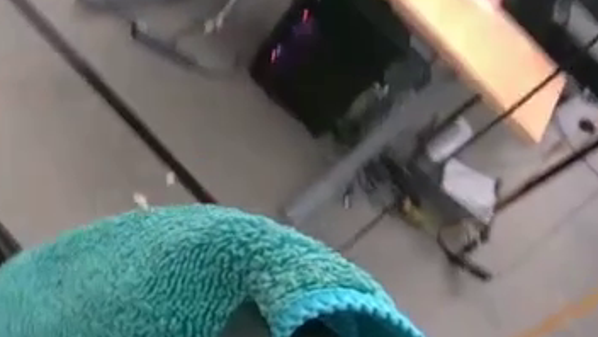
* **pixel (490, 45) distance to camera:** 1.87 m.
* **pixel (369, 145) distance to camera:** 2.16 m.
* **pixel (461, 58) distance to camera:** 1.64 m.
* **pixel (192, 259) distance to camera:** 0.11 m.
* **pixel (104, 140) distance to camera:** 1.89 m.
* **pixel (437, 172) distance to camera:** 2.76 m.
